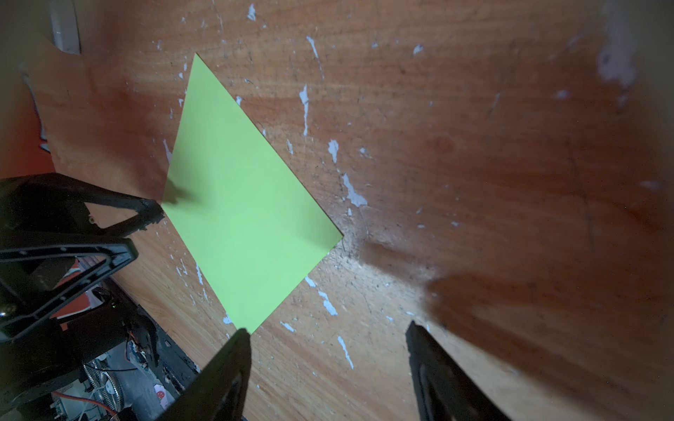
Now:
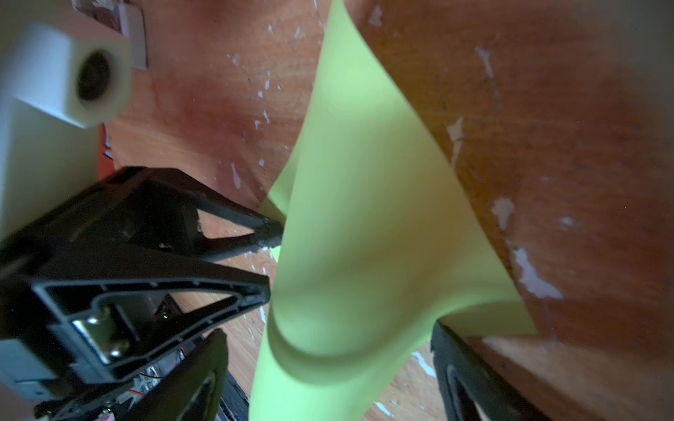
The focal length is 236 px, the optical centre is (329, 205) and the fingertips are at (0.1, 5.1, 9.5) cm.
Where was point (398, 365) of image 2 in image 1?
[291, 284]
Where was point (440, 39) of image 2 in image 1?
[288, 30]
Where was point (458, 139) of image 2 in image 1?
[306, 101]
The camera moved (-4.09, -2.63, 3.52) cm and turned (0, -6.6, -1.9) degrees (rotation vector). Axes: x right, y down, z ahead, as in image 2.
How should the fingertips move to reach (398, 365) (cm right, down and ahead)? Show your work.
Same point in image 1: (291, 284)
Lens distortion: small
Without the rotation = (291, 284) rotated by (0, 6.6, 1.9) degrees = (316, 282)
Parallax in y = 282 − 365 = -83 px
Pixels from centre = 282 − 205 = 77 px
Depth = (focal length × move down − pixels from centre × move ahead) / parallax = (236 × (-2.63) − 77 × 3.52) / (-83) = (-620.68 − 271.04) / (-83) = -891.72 / (-83) = 10.7 cm
Right of the camera ≈ 3.1 cm
Down from the camera ≈ 6.8 cm
From the fingertips = (right, down, depth) − fingertips = (3.1, 6.8, 10.7) − (0.1, 5.1, 9.5) = (3.0, 1.7, 1.2) cm
Between the fingers? no
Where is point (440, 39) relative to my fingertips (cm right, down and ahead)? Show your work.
Same point in image 1: (288, 30)
Lens distortion: small
Without the rotation = (288, 30) rotated by (0, 6.6, 1.9) degrees = (321, 31)
Parallax in x = 321 − 440 = -119 px
Pixels from centre = 321 − 329 = -8 px
Depth = (focal length × move right − pixels from centre × move ahead) / parallax = (236 × (-4.09) − (-8) × 3.52) / (-119) = (-965.24 − (-28.16)) / (-119) = -937.08 / (-119) = 7.9 cm
Right of the camera ≈ 3.7 cm
Down from the camera ≈ -5.2 cm
From the fingertips = (right, down, depth) − fingertips = (3.7, -5.2, 7.9) − (0.1, 5.1, 9.5) = (3.6, -10.3, -1.6) cm
Between the fingers? no
